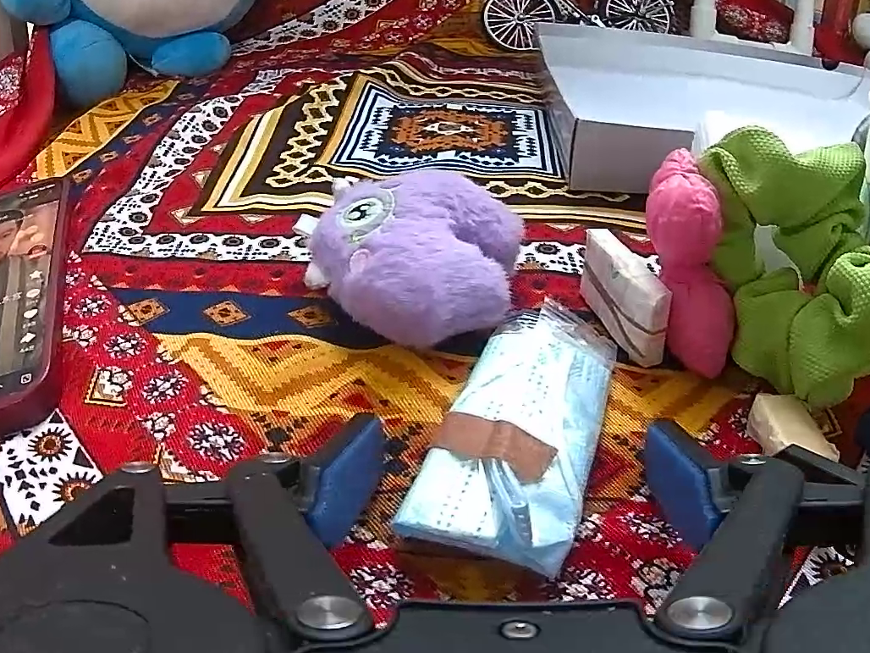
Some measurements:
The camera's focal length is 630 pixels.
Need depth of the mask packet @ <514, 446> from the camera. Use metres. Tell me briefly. The distance between the lens and the mask packet @ <514, 446> is 0.143 metres.
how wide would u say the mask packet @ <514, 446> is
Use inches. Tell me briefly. The estimated width of the mask packet @ <514, 446> is 1.5 inches.
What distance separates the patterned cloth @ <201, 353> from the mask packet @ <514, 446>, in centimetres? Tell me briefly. As the crow flies, the patterned cloth @ <201, 353> to the mask packet @ <514, 446> is 10.8 centimetres.
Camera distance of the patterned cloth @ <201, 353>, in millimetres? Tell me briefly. Seen from the camera, the patterned cloth @ <201, 353> lies at a depth of 183 millimetres.
